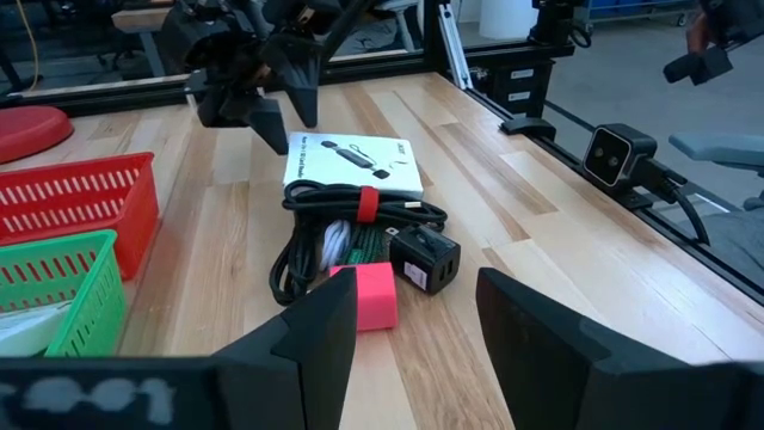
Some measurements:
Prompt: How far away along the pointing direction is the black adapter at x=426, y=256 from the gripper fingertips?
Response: 13.0 cm

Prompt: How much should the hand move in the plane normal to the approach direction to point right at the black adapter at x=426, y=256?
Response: 1.6 cm to the right; 5.2 cm down

